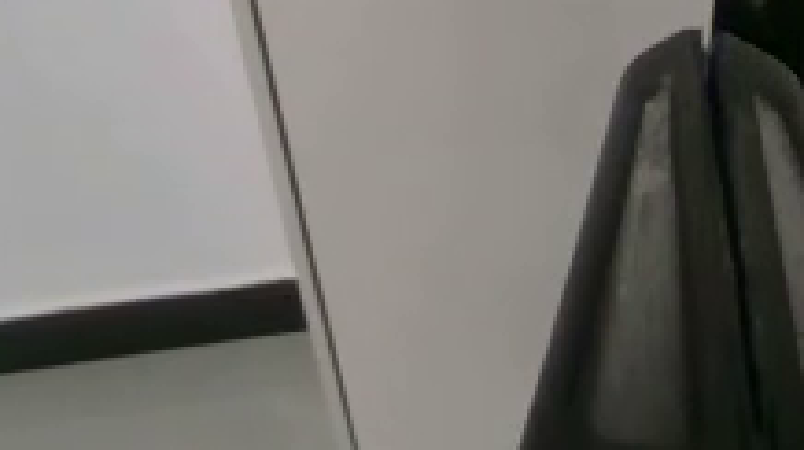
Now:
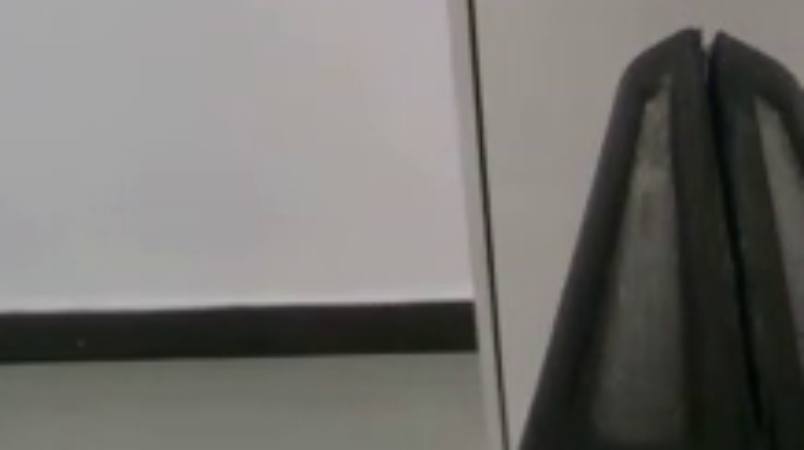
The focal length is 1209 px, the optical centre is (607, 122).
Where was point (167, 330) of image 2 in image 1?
[0, 343]
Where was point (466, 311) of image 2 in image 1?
[290, 291]
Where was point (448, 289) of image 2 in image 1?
[268, 269]
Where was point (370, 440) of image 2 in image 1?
[221, 427]
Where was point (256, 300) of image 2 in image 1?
[89, 302]
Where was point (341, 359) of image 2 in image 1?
[184, 353]
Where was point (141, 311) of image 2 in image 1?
out of view
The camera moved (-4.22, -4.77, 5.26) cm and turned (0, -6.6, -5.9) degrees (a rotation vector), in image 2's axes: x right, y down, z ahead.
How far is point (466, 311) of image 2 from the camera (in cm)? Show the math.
Match in image 1: (290, 291)
Lens distortion: small
Corrected for the turn = (290, 291) rotated by (0, 6.6, 5.9) degrees = (420, 261)
Disparity in y = 261 - 311 = -50 px
Pixels from centre = 261 - 122 = 139 px
Depth = (focal length * move down - pixels from centre * move ahead) / disparity = (1209 * (-4.77) - 139 * 5.26) / (-50) = (-5766.93 - 731.14) / (-50) = -6498.07 / (-50) = 130.0 cm
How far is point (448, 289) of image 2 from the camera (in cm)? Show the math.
Match in image 1: (268, 269)
Lens distortion: small
Corrected for the turn = (268, 269) rotated by (0, 6.6, 5.9) degrees = (401, 238)
Disparity in y = 238 - 289 = -51 px
Pixels from centre = 238 - 122 = 116 px
Depth = (focal length * move down - pixels from centre * move ahead) / disparity = (1209 * (-4.77) - 116 * 5.26) / (-51) = (-5766.93 - 610.16) / (-51) = -6377.09 / (-51) = 125.0 cm
